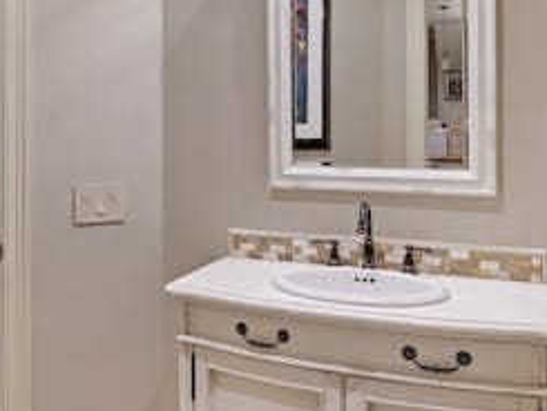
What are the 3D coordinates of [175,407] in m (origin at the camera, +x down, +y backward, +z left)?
(0.69, -2.62, 0.35)

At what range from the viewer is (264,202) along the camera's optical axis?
8.08ft

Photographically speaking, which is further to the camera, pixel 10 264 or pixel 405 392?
pixel 10 264

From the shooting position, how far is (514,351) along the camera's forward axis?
1741 mm

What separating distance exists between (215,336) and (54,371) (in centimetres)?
67

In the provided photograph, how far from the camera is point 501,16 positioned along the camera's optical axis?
215 centimetres

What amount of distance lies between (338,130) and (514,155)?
0.50m

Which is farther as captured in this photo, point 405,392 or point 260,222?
point 260,222

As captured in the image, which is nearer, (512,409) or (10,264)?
(512,409)

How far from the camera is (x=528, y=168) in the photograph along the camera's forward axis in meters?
2.17

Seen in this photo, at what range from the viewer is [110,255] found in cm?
245

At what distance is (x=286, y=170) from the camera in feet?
7.94

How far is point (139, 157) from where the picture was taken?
249 centimetres

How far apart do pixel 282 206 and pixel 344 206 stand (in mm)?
202

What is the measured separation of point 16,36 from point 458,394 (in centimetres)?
156

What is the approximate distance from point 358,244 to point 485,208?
372 mm

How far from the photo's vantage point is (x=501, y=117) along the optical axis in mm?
2187

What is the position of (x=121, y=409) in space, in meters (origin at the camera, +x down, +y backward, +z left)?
(0.67, -2.51, 0.51)

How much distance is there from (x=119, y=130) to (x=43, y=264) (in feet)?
1.65

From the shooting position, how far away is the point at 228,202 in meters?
2.50

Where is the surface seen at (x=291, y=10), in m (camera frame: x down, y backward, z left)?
(-0.62, -2.37, -0.05)
